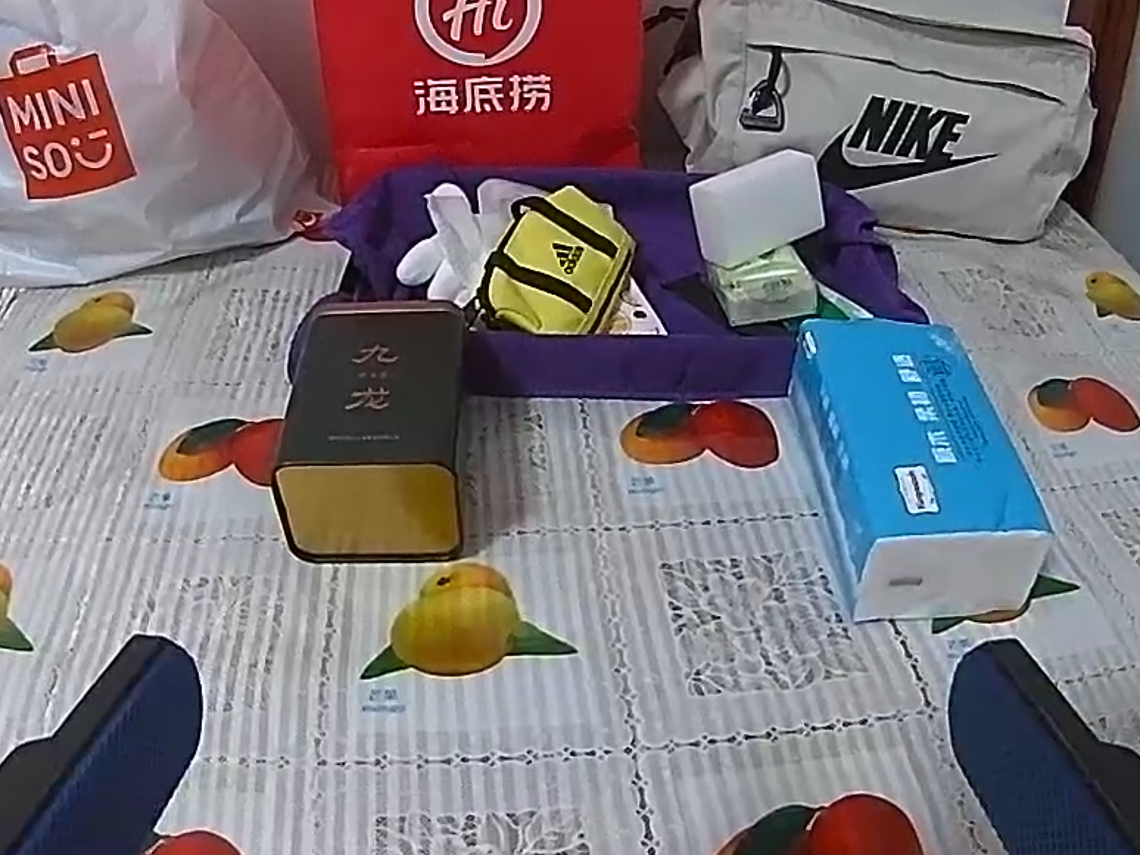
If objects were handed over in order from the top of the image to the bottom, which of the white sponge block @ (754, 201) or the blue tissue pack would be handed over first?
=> The white sponge block
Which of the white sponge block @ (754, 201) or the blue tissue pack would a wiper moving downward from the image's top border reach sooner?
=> The white sponge block
